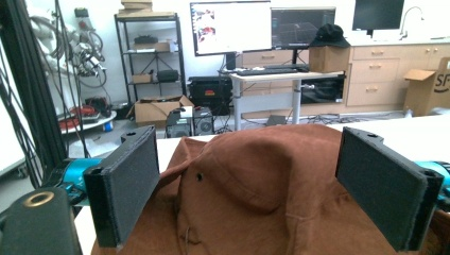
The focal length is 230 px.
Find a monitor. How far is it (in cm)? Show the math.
Pixel: (377, 16)
Edge pixels: (353, 18), (400, 18)
Span in the image = 400 - 353 = 47 px
Physical span ~ 62.7 cm
Distance from the camera = focal length * physical span / span in the image = 230 * 62.7 / 47 = 306.8 cm
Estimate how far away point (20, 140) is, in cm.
84.7
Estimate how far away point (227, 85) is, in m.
2.97
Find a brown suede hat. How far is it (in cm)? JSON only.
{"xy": [251, 198], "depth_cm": 18.1}
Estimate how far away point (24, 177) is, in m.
1.68
